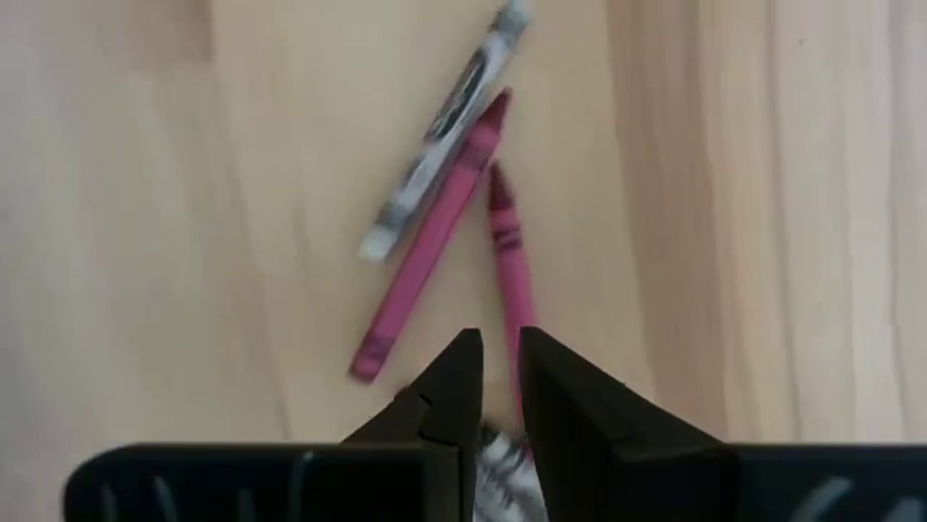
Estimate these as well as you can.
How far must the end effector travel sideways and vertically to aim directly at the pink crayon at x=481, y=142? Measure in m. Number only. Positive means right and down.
-0.005, -0.042
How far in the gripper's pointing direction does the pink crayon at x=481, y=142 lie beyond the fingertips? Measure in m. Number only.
0.037
